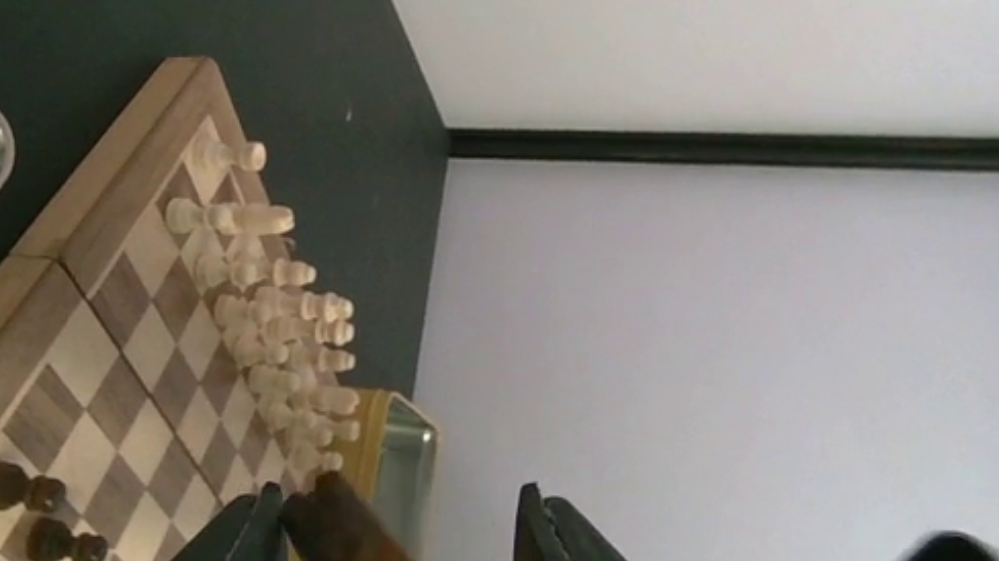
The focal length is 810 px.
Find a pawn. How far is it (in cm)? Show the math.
Position in the image: (52, 541)
Edge pixels: (27, 540), (107, 544)
Size in the image = √((107 - 27)² + (544 - 540)²) = 80 px
Actual size ≈ 3.0 cm
Depth = focal length · actual size / size in the image = 810 · 3.0 / 80 = 30.4 cm
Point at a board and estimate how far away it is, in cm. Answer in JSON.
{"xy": [89, 371], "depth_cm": 31.6}
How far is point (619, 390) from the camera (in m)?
0.865
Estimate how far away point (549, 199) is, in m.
0.965
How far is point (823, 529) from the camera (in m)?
0.769
